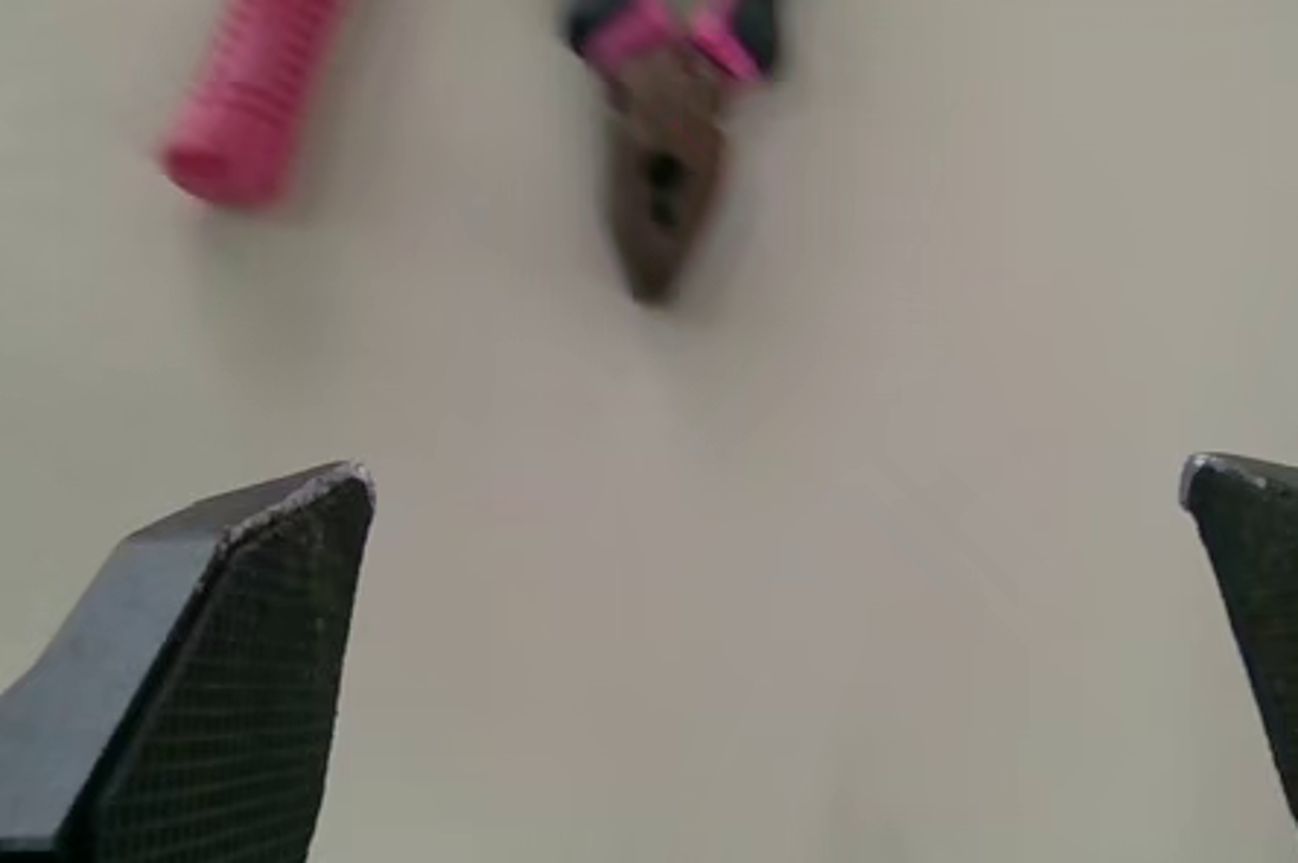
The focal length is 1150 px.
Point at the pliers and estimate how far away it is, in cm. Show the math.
Pixel: (669, 74)
Edges: (567, 14), (779, 27)
Size in pixels = √((779 - 567)² + (27 - 14)²) = 212 px
True size ≈ 4.6 cm
Distance from the camera = focal length × true size / size in pixels = 1150 × 4.6 / 212 = 25.0 cm
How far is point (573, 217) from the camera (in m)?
0.240
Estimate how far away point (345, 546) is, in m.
0.096
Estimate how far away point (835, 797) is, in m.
0.203
